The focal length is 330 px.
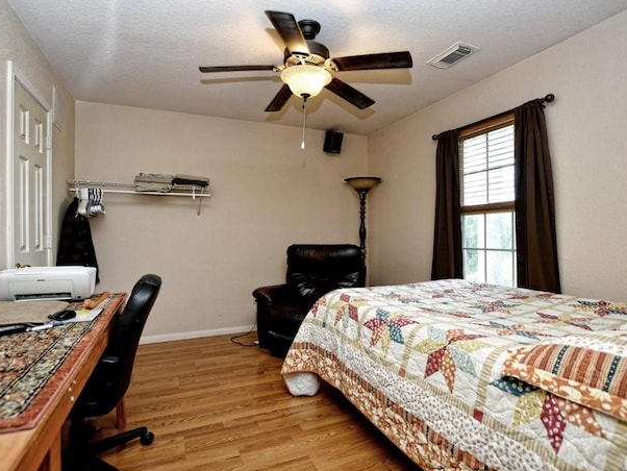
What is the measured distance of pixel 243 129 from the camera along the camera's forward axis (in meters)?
3.89

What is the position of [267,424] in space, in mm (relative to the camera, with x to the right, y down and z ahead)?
(-283, 1143, 1996)

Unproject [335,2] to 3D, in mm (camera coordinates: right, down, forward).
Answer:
(127, -1344, 1872)

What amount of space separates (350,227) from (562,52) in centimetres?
274

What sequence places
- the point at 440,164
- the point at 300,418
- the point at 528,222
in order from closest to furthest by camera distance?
the point at 300,418, the point at 528,222, the point at 440,164

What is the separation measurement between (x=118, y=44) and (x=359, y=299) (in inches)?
95.7

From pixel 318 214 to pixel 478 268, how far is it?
198 centimetres

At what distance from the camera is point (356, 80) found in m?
2.84

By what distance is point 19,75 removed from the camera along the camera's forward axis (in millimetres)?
1915

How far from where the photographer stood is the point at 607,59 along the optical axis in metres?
2.09

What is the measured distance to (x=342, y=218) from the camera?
14.5ft

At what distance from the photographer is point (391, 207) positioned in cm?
410

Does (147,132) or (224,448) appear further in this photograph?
(147,132)

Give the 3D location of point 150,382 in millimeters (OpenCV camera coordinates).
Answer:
(-1270, 1144, 2541)

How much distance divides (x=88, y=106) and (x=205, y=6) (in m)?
2.14

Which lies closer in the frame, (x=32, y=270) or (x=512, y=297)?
(x=32, y=270)

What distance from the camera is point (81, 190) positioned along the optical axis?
2900 mm

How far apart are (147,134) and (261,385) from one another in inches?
111

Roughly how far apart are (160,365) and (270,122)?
2.86 m

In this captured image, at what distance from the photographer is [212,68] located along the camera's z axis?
1.94 metres

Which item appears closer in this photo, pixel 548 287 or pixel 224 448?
pixel 224 448

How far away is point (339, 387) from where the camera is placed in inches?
77.7

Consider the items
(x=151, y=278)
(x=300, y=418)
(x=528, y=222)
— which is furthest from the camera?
(x=528, y=222)
